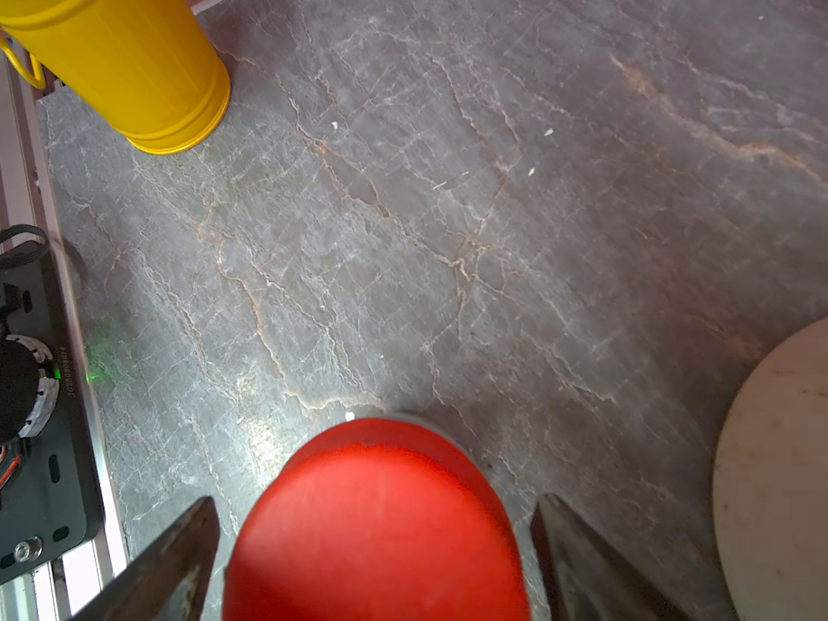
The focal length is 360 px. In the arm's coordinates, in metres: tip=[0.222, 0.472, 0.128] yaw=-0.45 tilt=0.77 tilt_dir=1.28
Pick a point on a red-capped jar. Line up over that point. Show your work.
Red-capped jar: pixel (375, 536)
Going straight down, the gripper lands at: (373, 522)
Error right in the image ≈ 0.004 m
Error up in the image ≈ 0.002 m
Image right, in the arm's axes = (cos(yaw), sin(yaw)) = (cos(-0.45), sin(-0.45)) = (0.900, -0.435)
Image up, in the arm's axes = (-sin(yaw), cos(yaw)) = (0.435, 0.900)
Move = error right × image right + error up × image up = 0.004 × (0.900, -0.435) + 0.002 × (0.435, 0.900) = (0.004, 0.000) m
Goal = tip + move = (0.222, 0.472) + (0.004, 0.000) = (0.226, 0.472) m
Distance to move = √(0.004² + 0.000²) = 0.004 m
Lined up before the move (within 0.02 m)? 0.004 < 0.02, so yes
